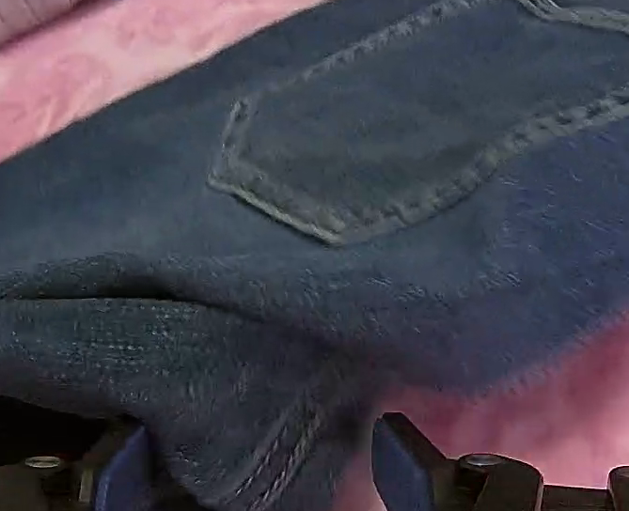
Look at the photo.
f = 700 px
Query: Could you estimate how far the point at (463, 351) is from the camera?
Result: Close to 13.3 centimeters.
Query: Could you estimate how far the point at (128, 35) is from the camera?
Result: Close to 40.1 centimeters.
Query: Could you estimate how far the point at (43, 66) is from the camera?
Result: Close to 40.3 centimeters.
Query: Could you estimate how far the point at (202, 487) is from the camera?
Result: Close to 12.3 centimeters.
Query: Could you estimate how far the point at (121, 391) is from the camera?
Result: Close to 12.1 centimeters.
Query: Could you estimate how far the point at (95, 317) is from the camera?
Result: Close to 12.8 centimeters.
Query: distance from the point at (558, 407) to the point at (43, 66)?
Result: Around 36.5 centimeters, point to point.
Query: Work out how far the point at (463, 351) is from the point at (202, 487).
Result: I'd say 5.6 centimeters.
